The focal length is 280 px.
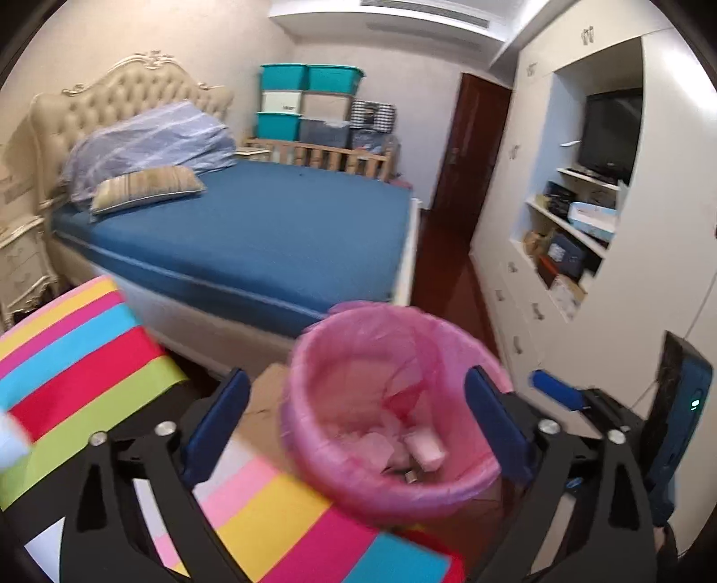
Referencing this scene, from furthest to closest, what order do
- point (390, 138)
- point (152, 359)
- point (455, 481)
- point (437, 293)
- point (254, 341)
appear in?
point (390, 138) > point (437, 293) > point (254, 341) > point (152, 359) > point (455, 481)

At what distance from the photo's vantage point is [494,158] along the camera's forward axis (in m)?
2.811

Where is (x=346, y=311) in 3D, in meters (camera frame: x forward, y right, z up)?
(0.303, -0.012, -0.019)

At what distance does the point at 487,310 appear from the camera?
1731 mm

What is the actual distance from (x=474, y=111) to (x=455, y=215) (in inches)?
55.32

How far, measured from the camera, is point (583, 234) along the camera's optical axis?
2.944ft

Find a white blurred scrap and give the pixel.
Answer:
(9, 439)

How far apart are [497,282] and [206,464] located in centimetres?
188.8

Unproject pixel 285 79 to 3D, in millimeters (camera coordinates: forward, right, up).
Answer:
(2318, -807, 2397)

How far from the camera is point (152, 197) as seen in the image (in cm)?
85.5

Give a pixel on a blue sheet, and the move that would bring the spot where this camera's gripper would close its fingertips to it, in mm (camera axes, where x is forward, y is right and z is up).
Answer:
[268, 224], offset (737, -296, 270)

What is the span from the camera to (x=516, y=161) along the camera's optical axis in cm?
163.8

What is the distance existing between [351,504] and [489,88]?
3.814 metres

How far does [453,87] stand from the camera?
8.574 feet

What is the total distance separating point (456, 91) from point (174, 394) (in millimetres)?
3877

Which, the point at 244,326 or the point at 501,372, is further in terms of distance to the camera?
the point at 244,326

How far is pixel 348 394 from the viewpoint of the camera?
36.6 cm

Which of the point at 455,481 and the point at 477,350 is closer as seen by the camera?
the point at 455,481

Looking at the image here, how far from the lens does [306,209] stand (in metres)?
1.053

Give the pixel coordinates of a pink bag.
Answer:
(314, 385)
